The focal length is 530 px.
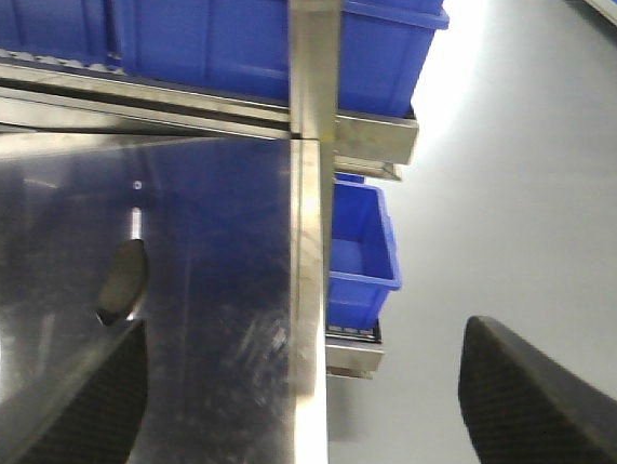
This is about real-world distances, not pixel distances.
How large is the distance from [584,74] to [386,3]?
2.30 metres

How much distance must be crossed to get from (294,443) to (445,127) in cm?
204.6

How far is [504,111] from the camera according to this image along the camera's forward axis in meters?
2.35

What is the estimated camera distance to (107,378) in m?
0.09

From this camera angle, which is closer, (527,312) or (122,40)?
(122,40)

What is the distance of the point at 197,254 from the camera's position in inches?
22.35

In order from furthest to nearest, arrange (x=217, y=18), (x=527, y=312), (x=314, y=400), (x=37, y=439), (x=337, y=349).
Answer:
(x=527, y=312) → (x=337, y=349) → (x=217, y=18) → (x=314, y=400) → (x=37, y=439)

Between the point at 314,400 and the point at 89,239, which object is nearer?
the point at 314,400

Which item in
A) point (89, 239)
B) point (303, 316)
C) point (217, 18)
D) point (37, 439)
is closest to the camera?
point (37, 439)

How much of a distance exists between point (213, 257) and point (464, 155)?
172.6 centimetres

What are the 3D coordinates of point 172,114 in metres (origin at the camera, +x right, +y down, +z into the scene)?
(-0.196, -0.170, 0.770)

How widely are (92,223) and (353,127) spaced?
403 mm

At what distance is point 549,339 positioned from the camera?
1441mm

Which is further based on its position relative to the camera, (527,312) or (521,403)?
(527,312)

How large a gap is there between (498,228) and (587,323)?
0.42 metres

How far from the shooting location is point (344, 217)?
1.47 m

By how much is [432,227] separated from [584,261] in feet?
1.51

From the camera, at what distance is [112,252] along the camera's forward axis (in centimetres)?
56.2

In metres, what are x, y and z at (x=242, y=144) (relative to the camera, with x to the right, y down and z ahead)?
(-0.092, -0.122, 0.743)

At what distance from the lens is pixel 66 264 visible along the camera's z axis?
546mm

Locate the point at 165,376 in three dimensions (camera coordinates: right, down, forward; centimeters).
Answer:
(-11.9, 12.1, 45.0)

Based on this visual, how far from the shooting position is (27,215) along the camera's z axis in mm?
604

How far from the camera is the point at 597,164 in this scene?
203.7 cm
